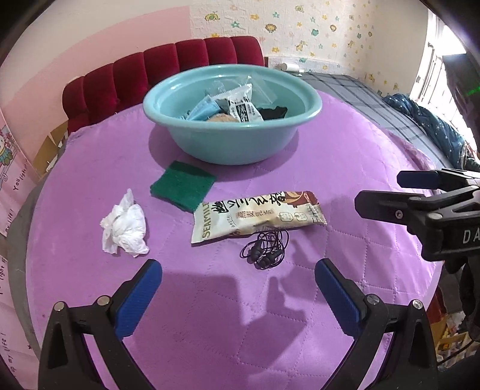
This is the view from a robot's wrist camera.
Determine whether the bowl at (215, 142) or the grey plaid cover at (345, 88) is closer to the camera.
The bowl.
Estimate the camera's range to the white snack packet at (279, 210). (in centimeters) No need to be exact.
20 centimeters.
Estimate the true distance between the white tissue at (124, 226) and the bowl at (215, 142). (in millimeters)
133 millimeters.
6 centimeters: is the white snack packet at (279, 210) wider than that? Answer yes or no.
No.
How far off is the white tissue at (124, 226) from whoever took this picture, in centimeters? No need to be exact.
16 centimeters.
